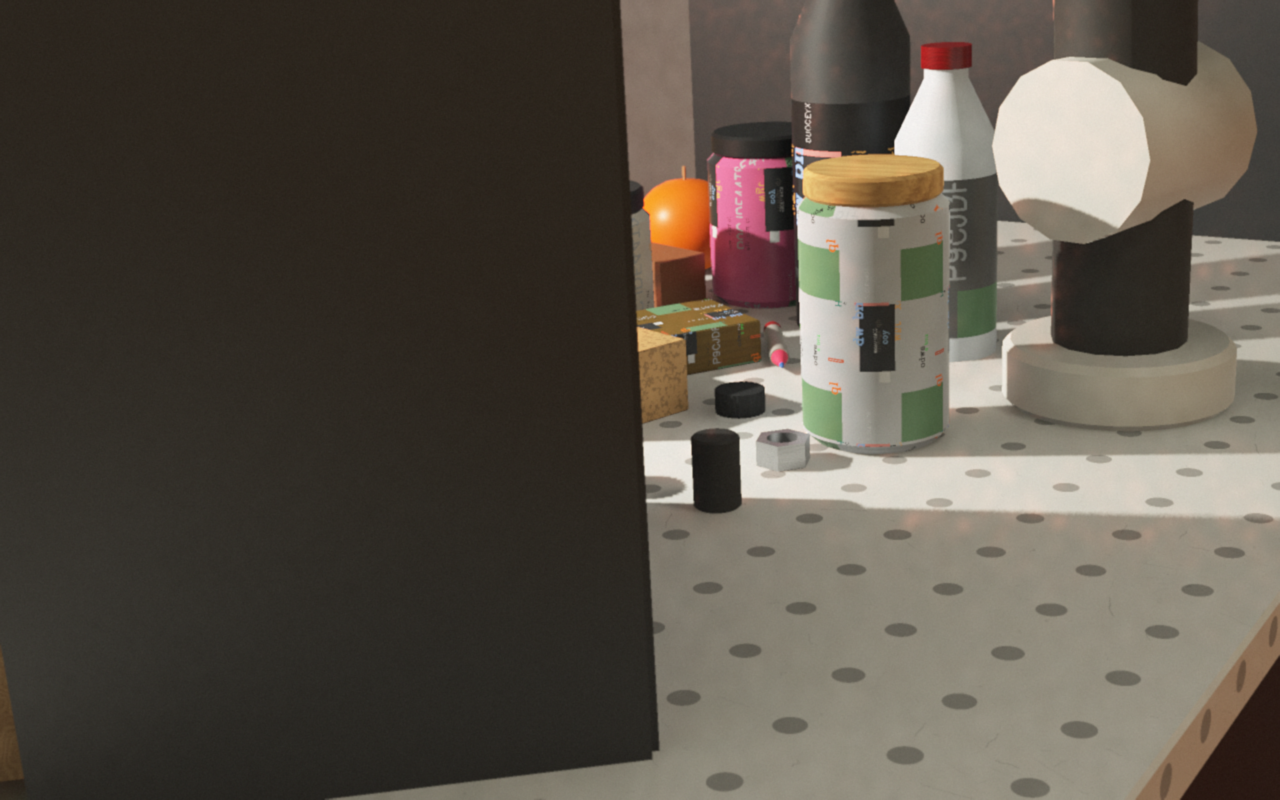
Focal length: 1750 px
Work out how far the nut at (783,450) is from the cylinder at (716,470). I need it in cm.
Answer:
about 6.8 centimeters
Work out how far the surface at (280,162) is from the jar at (752,215). I need it in cm.
Answer:
about 67.7 centimeters
Work out how far the cap at (740,399) is from the surface at (747,472). I need it in cm.
Answer:
about 9.0 centimeters
Work out how far the surface at (1022,17) is from the surface at (660,545). I need it in cm.
Answer:
about 74.8 centimeters
